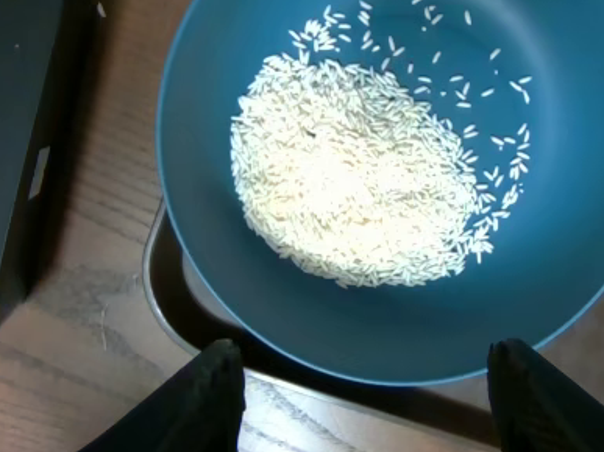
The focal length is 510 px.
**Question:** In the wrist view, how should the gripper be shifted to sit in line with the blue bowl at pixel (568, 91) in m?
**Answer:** 0.093 m to the right and 0.009 m up

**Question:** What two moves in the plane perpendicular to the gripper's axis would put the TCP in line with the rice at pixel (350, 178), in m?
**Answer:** 0.007 m to the left and 0.028 m down

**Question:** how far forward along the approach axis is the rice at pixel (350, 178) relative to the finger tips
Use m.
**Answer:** 0.143 m

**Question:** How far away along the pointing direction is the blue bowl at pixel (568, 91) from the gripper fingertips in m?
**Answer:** 0.158 m

